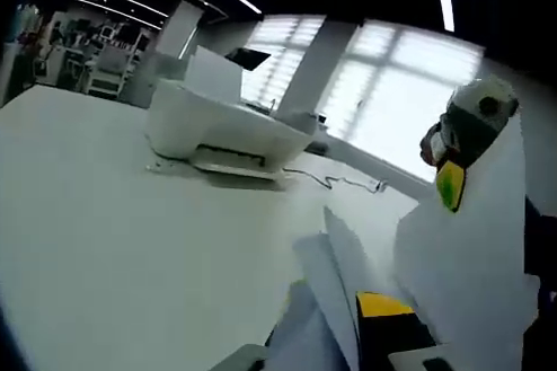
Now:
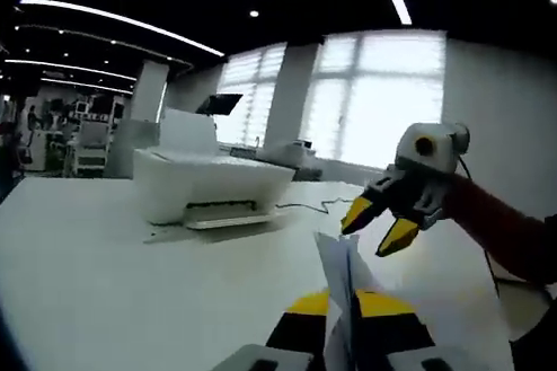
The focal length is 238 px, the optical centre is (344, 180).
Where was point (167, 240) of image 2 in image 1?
[172, 175]
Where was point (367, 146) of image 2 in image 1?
[380, 135]
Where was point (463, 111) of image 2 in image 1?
hidden
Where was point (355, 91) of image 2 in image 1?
[382, 80]
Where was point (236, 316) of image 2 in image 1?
[231, 265]
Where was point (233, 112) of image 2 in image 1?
[257, 69]
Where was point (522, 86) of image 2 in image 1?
[544, 122]
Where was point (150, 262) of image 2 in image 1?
[150, 192]
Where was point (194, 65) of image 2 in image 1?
[228, 16]
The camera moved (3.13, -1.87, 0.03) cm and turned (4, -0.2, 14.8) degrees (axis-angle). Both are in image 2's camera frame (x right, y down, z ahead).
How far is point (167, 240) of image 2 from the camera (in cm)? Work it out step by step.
Same point in image 1: (172, 175)
Lens distortion: too large to triangulate
Estimated depth ≈ 34.4 cm
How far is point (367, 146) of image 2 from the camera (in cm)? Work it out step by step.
Same point in image 1: (380, 135)
Lens distortion: small
With the camera's turn undone = (380, 135) rotated by (-4, 0.2, -14.8) degrees = (370, 144)
Disparity in x = 370 - 367 = 3 px, too small to triangulate
Estimated depth ≈ 271.5 cm
